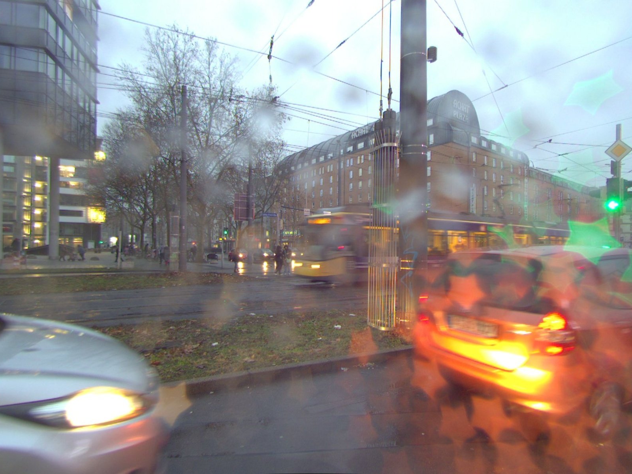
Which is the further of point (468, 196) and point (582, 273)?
point (468, 196)

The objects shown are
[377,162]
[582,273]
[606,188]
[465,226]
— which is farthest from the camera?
[606,188]

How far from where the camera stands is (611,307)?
11.4 ft

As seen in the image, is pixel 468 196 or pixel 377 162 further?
pixel 468 196

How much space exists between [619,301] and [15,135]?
40.9 metres

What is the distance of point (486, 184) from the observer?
74.7 meters

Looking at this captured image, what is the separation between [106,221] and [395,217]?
8087cm

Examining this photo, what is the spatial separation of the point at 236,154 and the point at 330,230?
23496 mm

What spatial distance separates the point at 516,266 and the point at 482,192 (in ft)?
253

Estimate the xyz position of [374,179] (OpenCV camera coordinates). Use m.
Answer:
(0.94, -0.90, 6.26)

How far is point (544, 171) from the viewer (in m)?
11.0

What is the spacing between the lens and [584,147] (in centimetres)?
1044

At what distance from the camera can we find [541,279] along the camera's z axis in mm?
2958

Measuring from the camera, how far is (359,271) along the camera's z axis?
6272 mm

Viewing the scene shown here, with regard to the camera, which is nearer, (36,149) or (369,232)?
(369,232)

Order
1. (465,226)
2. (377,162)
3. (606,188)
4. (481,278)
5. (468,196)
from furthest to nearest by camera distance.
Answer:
(468,196) > (606,188) > (465,226) > (377,162) > (481,278)

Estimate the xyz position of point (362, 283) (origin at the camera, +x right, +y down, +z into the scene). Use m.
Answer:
(0.74, 0.71, 6.23)

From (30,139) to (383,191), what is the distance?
125 ft

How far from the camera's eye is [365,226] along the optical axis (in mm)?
6292

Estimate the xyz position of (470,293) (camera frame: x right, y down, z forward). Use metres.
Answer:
(1.50, 0.53, 3.78)

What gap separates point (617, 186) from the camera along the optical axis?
2799 centimetres

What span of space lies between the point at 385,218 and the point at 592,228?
763 cm

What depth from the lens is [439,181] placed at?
68270mm
